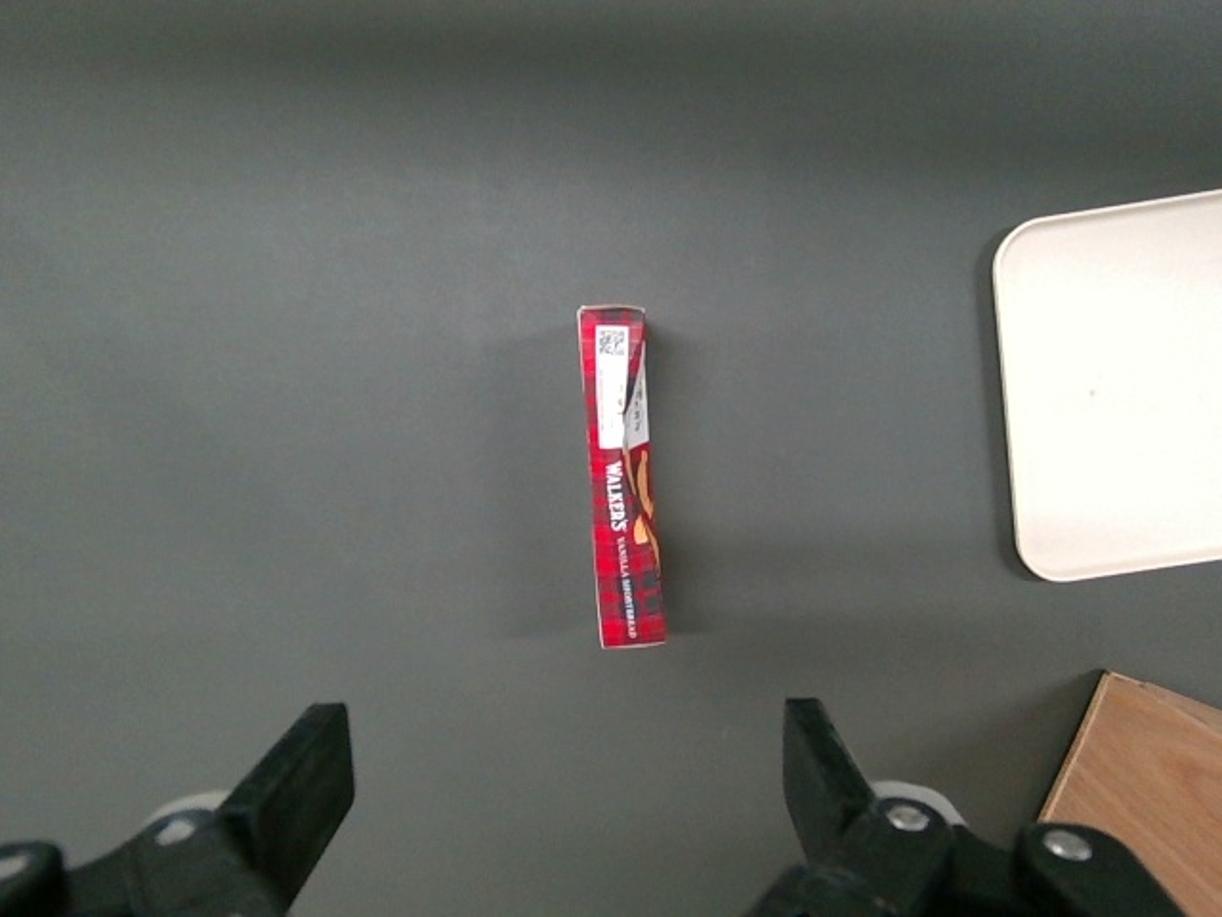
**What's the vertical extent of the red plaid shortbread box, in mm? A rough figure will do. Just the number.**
109

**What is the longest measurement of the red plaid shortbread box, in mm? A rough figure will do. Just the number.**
212

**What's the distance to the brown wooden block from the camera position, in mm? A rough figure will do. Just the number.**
506

